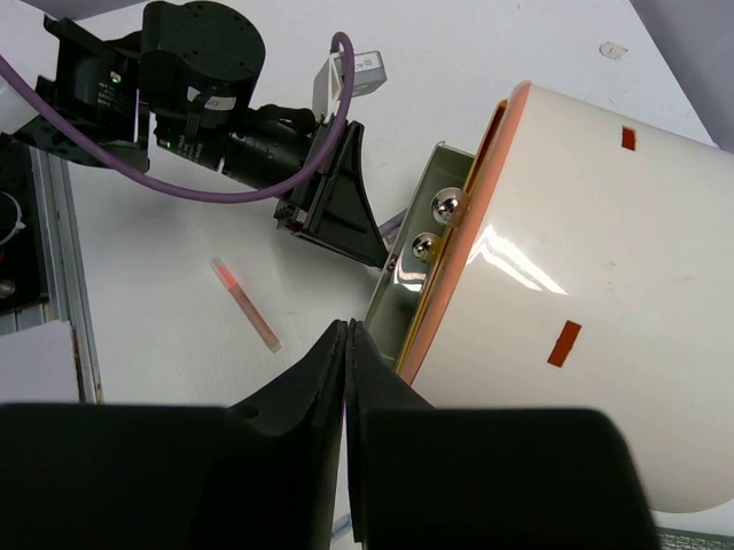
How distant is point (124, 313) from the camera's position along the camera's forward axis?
46.8 centimetres

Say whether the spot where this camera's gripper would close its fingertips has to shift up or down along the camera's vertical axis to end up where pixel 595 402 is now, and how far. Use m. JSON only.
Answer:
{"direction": "down", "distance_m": 0.041}

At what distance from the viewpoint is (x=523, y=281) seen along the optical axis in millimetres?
208

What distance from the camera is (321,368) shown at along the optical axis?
10.0 centimetres

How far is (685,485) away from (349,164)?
28.9 cm

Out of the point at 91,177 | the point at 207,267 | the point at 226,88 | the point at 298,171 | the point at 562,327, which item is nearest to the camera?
the point at 562,327

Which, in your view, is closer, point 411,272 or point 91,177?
point 411,272

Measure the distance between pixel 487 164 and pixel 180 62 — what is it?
0.186 metres

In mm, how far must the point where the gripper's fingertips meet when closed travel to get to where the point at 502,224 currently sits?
102

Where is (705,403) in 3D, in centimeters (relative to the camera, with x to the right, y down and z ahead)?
(15.3, 5.5, 20.0)

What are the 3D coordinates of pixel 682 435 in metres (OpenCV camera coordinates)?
(0.147, 0.072, 0.206)

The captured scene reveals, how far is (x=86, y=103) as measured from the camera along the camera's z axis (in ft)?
0.898

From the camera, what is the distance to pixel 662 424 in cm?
20.7

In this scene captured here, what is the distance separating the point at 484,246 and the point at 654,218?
0.082 m

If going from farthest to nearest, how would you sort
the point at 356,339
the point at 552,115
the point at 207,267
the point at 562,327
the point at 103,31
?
the point at 103,31 > the point at 207,267 > the point at 552,115 > the point at 562,327 > the point at 356,339

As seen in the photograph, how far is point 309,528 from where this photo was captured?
0.237 ft

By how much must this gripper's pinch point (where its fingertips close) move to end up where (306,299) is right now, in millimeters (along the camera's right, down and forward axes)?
(-56, 2, 315)

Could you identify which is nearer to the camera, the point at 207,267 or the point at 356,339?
the point at 356,339

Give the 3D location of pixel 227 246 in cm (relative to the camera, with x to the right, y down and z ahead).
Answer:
(-15.0, -3.7, 48.2)

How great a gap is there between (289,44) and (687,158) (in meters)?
0.469

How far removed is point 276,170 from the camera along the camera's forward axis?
335mm

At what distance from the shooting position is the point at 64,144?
0.296 metres

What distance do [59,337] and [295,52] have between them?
1.370ft

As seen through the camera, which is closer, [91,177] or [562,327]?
[562,327]

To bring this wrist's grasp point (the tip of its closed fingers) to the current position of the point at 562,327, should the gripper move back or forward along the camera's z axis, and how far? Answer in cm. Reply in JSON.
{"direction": "forward", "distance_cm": 5.8}

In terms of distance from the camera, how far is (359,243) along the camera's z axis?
37.2cm

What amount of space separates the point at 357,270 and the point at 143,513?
44.1 cm
